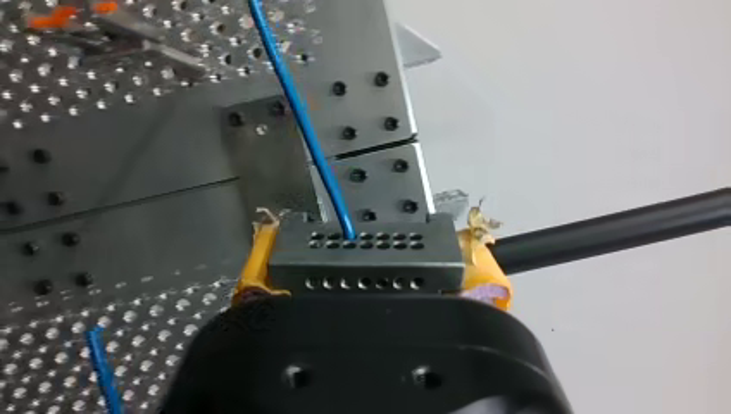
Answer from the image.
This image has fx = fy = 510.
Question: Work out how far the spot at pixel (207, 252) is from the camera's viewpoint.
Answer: 37.4 centimetres

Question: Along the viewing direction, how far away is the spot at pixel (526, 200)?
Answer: 40.0 centimetres

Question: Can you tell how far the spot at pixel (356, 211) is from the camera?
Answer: 36.9 centimetres

